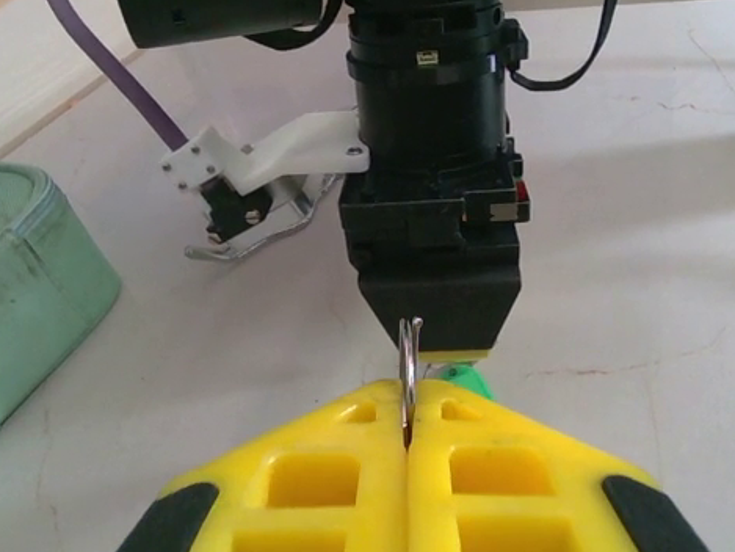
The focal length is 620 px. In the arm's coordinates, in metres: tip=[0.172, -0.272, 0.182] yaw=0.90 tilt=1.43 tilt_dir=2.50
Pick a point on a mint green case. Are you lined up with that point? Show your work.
Mint green case: pixel (8, 281)
Going straight down, the gripper lands: below the picture
Gap right in the picture ≈ -0.237 m
Gap up in the picture ≈ 0.183 m
Picture right, in the arm's axes = (cos(yaw), sin(yaw)) = (cos(0.90), sin(0.90)) = (0.622, 0.783)
Picture up, in the arm's axes = (-sin(yaw), cos(yaw)) = (-0.783, 0.622)
Move = gap right × picture right + gap up × picture up = -0.237 × (0.622, 0.783) + 0.183 × (-0.783, 0.622) = (-0.291, -0.072) m
Target = tip + move = (0.172, -0.272) + (-0.291, -0.072) = (-0.119, -0.344) m
Distance to move = √((-0.291)² + (-0.072)²) = 0.300 m
Lined up (within 0.02 m)? 0.300 ≥ 0.02, so no
